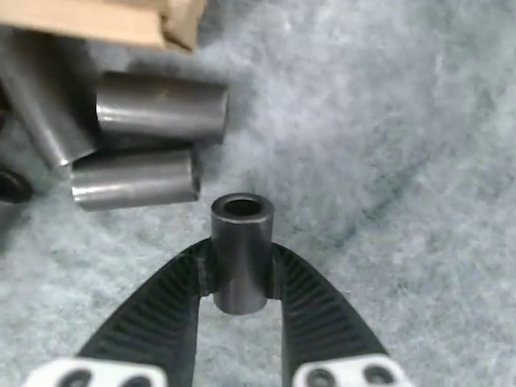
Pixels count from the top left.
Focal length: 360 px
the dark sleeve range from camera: 9.9 centimeters.
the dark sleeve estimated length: 3.8 centimeters.
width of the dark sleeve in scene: 1.6 centimeters.
